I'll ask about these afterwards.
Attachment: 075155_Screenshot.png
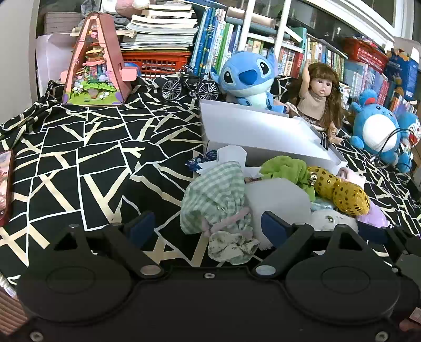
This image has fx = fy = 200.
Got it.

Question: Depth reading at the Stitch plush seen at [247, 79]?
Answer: 445 mm

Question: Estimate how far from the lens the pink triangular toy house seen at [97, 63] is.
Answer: 374 mm

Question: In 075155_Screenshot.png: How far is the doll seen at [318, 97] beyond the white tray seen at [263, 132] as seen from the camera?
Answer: 93 mm

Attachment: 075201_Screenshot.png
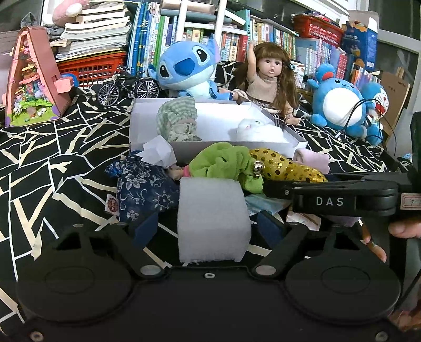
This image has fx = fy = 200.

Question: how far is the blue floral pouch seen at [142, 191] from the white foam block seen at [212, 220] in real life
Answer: 82 mm

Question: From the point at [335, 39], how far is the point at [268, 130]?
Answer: 696 mm

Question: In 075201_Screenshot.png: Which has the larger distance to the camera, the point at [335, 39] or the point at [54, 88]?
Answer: the point at [335, 39]

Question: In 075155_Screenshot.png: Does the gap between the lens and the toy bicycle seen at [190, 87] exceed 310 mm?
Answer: yes

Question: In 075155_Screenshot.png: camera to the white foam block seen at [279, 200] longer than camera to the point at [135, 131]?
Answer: no

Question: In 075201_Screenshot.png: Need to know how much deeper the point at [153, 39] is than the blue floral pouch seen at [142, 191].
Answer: 271 mm

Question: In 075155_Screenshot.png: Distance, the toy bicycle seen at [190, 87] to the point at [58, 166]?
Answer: 415 mm

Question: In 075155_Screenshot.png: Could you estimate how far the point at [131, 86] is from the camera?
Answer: 513 mm

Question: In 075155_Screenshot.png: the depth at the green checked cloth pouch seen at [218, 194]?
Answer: 164 mm

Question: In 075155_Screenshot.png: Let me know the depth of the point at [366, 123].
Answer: 490 mm

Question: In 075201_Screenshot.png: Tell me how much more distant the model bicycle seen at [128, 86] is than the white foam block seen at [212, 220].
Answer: 336 mm

